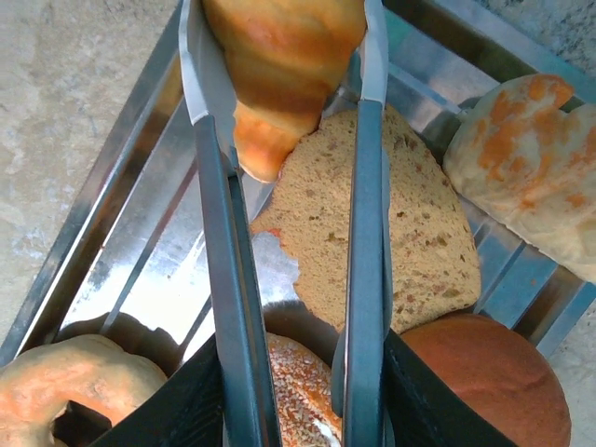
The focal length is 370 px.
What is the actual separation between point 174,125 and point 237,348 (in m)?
0.150

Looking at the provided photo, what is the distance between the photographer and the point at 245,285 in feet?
0.279

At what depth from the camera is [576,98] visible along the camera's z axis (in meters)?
0.178

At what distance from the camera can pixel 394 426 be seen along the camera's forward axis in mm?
77

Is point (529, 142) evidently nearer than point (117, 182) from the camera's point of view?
Yes

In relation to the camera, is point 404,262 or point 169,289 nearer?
point 404,262

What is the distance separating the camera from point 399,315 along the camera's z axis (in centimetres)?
18.0

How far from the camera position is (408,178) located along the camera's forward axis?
0.557 ft

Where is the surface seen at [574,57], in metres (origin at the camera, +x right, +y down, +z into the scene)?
(0.141, -0.084, 0.185)

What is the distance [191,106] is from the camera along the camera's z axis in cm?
10.6

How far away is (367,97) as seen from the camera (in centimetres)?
9.7

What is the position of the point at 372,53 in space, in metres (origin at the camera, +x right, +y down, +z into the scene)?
(0.021, -0.049, 0.105)

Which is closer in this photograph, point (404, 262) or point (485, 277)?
point (404, 262)

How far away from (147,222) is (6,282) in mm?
93

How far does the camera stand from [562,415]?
15.9cm

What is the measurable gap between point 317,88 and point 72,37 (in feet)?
0.450

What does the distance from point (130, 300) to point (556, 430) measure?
0.714 feet

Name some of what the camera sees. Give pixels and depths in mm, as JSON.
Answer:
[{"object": "golden-brown toy croissant", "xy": [280, 65], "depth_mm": 140}]
